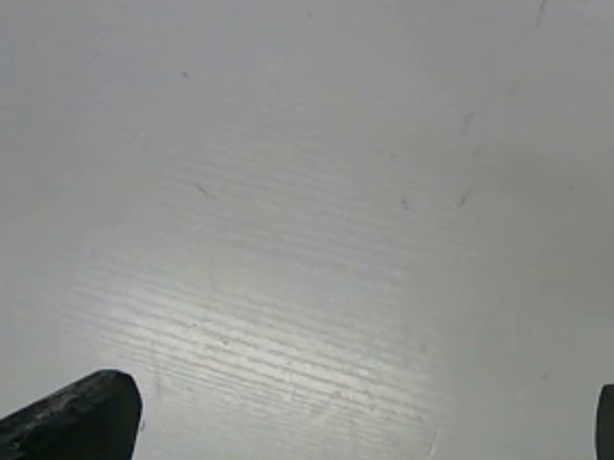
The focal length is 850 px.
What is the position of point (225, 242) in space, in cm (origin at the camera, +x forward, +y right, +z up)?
(38.5, -3.5, -0.6)

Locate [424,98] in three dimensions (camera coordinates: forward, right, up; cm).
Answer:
(39.8, 5.6, 6.1)

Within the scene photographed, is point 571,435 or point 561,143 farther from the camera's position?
point 561,143

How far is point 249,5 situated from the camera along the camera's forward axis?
415mm

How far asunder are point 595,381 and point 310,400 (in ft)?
0.411

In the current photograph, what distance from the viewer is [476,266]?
375mm

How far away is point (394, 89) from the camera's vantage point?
39.9 centimetres

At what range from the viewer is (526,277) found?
14.65 inches

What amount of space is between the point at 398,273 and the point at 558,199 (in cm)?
8.1

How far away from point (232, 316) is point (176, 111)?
0.326 feet

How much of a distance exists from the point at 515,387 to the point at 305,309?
98 mm

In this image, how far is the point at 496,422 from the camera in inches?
14.02

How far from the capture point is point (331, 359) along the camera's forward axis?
0.368 meters

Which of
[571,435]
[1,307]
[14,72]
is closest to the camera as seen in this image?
[571,435]

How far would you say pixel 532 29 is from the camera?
1.325 feet

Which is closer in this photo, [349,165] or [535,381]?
[535,381]

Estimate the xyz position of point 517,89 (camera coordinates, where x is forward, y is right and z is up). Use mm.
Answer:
(396, 99, 65)

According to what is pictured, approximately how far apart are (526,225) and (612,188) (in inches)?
1.75

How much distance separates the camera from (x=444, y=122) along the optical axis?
394 millimetres

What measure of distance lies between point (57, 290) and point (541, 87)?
0.238m

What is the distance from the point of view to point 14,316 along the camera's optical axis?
0.381m

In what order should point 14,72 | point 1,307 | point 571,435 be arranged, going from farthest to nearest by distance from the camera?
point 14,72 > point 1,307 > point 571,435

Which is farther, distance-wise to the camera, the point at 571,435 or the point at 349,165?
the point at 349,165
